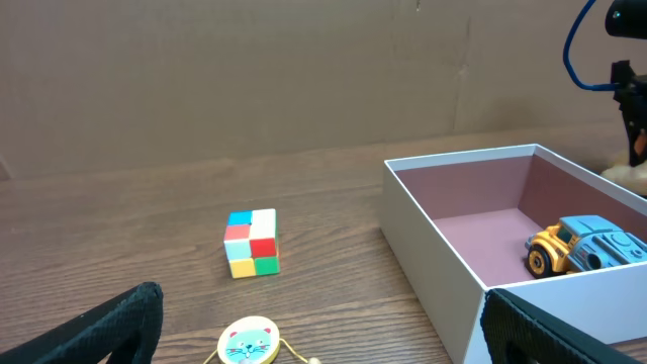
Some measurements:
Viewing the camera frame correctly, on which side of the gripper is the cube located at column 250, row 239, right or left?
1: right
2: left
2
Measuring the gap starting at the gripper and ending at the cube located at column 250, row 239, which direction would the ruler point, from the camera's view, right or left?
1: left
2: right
1
